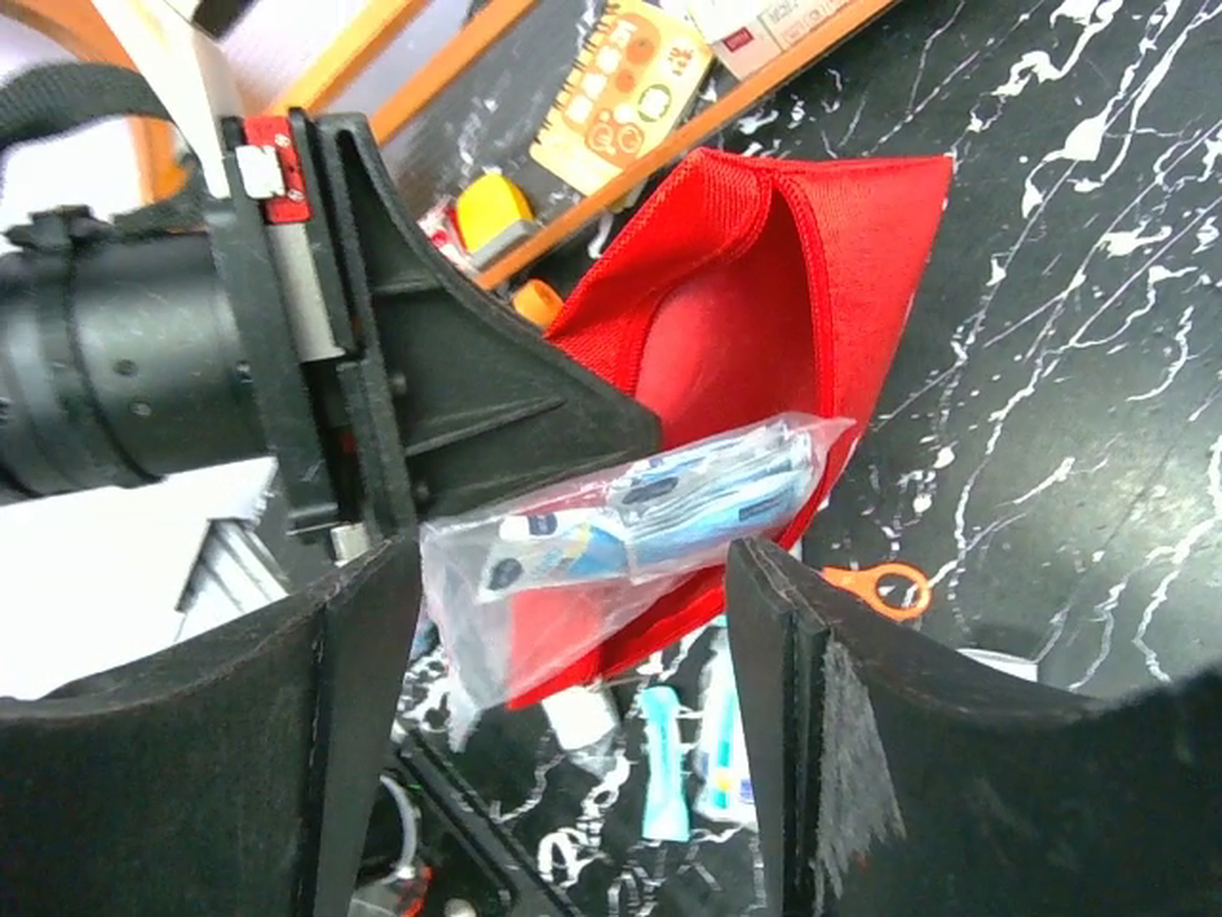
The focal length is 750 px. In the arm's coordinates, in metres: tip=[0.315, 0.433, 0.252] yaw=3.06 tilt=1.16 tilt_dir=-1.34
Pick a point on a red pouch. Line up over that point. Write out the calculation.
Red pouch: at (764, 306)
Where the gripper would land: (685, 560)
Gap right in the image ~ 0.017 m
Gap up in the image ~ 0.070 m
Image right, in the arm's axes = (cos(yaw), sin(yaw)) = (cos(3.06), sin(3.06)) = (-0.997, 0.082)
Image up, in the arm's axes = (-sin(yaw), cos(yaw)) = (-0.082, -0.997)
Move = gap right * image right + gap up * image up = 0.017 * (-0.997, 0.082) + 0.070 * (-0.082, -0.997) = (-0.023, -0.068) m
Target = tip + move = (0.315, 0.433) + (-0.023, -0.068) = (0.292, 0.365) m
Distance to move = sqrt((-0.023)**2 + (-0.068)**2) = 0.072 m
Lined up before moving (within 0.02 m)? 0.072 >= 0.02, so no
